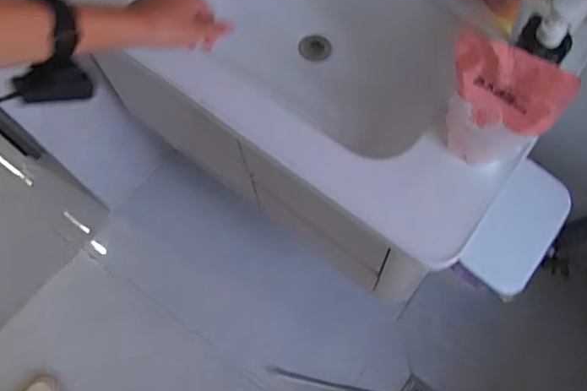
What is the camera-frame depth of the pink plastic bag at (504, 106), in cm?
66.1
